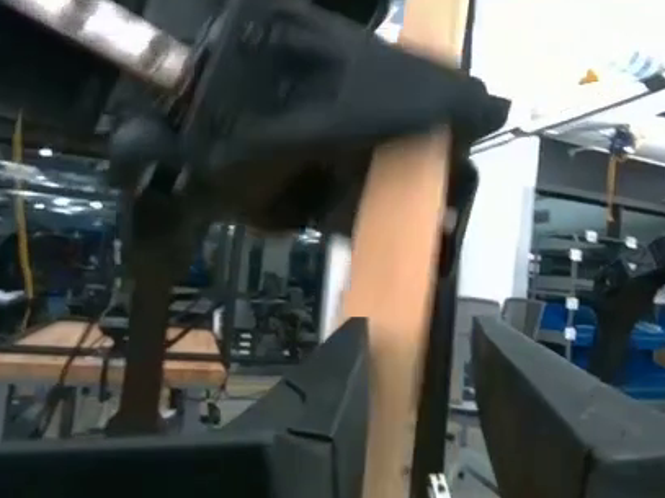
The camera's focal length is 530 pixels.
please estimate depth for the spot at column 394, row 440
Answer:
4.3 inches
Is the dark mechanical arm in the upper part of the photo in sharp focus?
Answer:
No, the dark mechanical arm appears blurred.
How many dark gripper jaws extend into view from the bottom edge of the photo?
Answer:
Two dark gripper jaws extend into view from the bottom edge.
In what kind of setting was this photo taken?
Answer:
An indoor workshop or laboratory
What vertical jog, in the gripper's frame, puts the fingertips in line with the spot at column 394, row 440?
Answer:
Down by 0.7 inches
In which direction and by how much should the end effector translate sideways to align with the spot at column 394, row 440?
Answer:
Left by 0.3 inches
